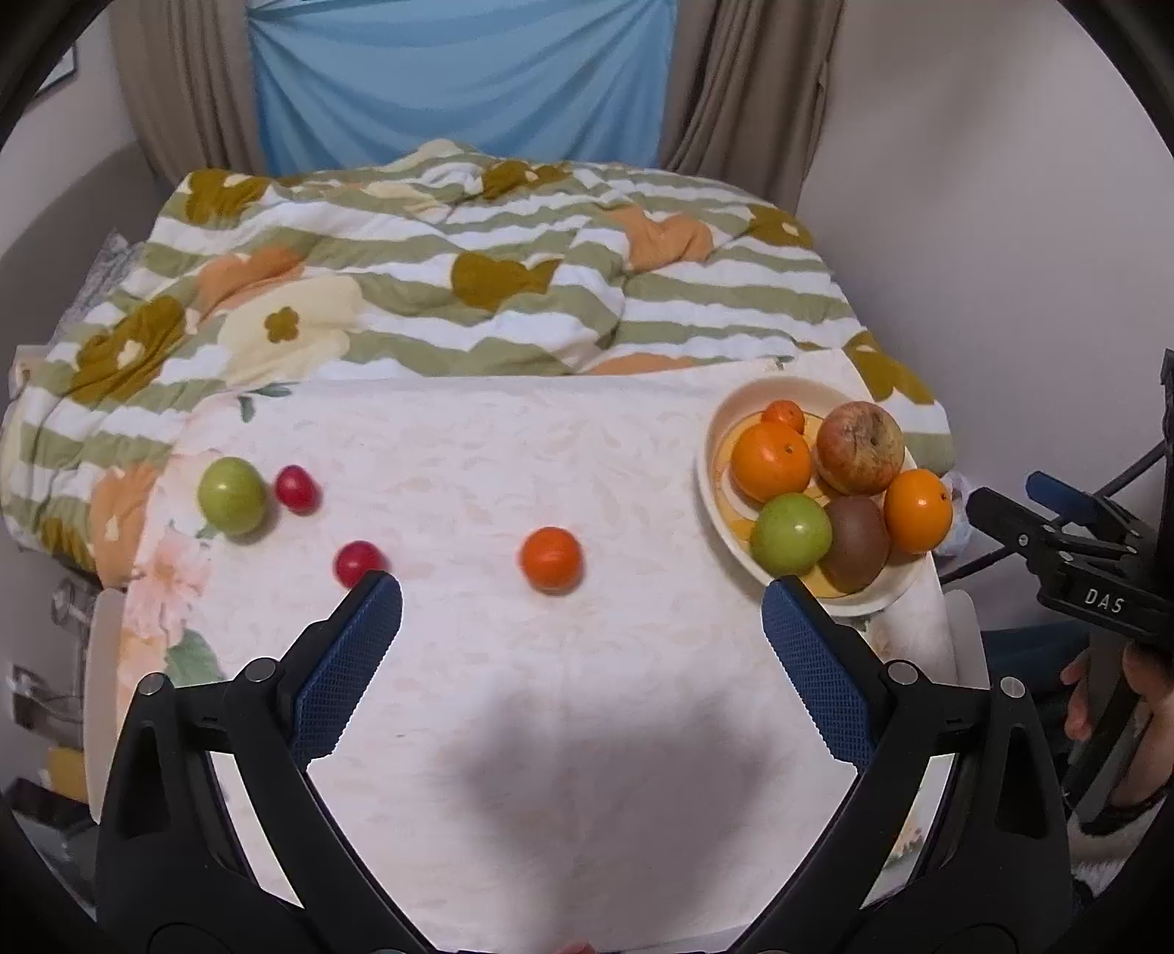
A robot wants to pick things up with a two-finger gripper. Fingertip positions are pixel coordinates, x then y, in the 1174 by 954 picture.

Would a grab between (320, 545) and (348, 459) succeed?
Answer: No

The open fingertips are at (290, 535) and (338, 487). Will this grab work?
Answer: No

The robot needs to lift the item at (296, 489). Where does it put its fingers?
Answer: [[276, 517], [324, 470]]

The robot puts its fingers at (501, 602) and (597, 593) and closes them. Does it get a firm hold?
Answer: No

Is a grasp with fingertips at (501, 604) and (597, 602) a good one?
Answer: No

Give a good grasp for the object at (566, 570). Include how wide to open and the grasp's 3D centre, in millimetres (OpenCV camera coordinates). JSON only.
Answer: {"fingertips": [[503, 564], [597, 568]], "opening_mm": 56, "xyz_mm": [-21, 71, 266]}

